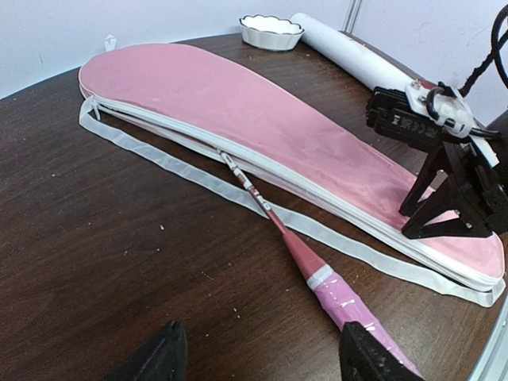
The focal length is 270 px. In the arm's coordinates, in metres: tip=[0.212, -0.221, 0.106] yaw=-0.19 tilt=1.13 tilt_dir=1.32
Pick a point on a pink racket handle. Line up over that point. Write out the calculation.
Pink racket handle: pixel (343, 305)
Going straight down, the gripper lands at: (244, 359)
Offset right in the picture ≈ 0.069 m
Offset up in the picture ≈ 0.037 m
Picture right, in the arm's axes = (cos(yaw), sin(yaw)) = (cos(-0.19), sin(-0.19)) = (0.982, -0.189)
Picture up, in the arm's axes = (-sin(yaw), cos(yaw)) = (0.189, 0.982)
Move = offset right × picture right + offset up × picture up = 0.069 × (0.982, -0.189) + 0.037 × (0.189, 0.982) = (0.075, 0.023) m
Goal = tip + move = (0.212, -0.221) + (0.075, 0.023) = (0.287, -0.198) m
Length of the move = √(0.075² + 0.023²) = 0.078 m
Lined up before moving (within 0.02 m)? 0.078 ≥ 0.02, so no
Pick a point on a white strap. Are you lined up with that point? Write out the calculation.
White strap: pixel (394, 267)
Going straight down, the gripper lands at: (244, 359)
Offset right in the picture ≈ 0.138 m
Offset up in the picture ≈ 0.077 m
Picture right, in the arm's axes = (cos(yaw), sin(yaw)) = (cos(-0.19), sin(-0.19)) = (0.982, -0.189)
Picture up, in the arm's axes = (-sin(yaw), cos(yaw)) = (0.189, 0.982)
Move = offset right × picture right + offset up × picture up = 0.138 × (0.982, -0.189) + 0.077 × (0.189, 0.982) = (0.150, 0.050) m
Goal = tip + move = (0.212, -0.221) + (0.150, 0.050) = (0.362, -0.171) m
Length of the move = √(0.150² + 0.050²) = 0.158 m
Lined up (within 0.02 m)? 0.158 ≥ 0.02, so no
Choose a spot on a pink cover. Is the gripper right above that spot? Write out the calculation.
Pink cover: pixel (182, 82)
Going straight down, the gripper lands at: (244, 359)
Offset right in the picture ≈ -0.105 m
Offset up in the picture ≈ 0.319 m
Picture right, in the arm's axes = (cos(yaw), sin(yaw)) = (cos(-0.19), sin(-0.19)) = (0.982, -0.189)
Picture up, in the arm's axes = (-sin(yaw), cos(yaw)) = (0.189, 0.982)
Move = offset right × picture right + offset up × picture up = -0.105 × (0.982, -0.189) + 0.319 × (0.189, 0.982) = (-0.043, 0.333) m
Goal = tip + move = (0.212, -0.221) + (-0.043, 0.333) = (0.169, 0.112) m
Length of the move = √((-0.043)² + 0.333²) = 0.336 m
Lined up (within 0.02 m)? 0.336 ≥ 0.02, so no
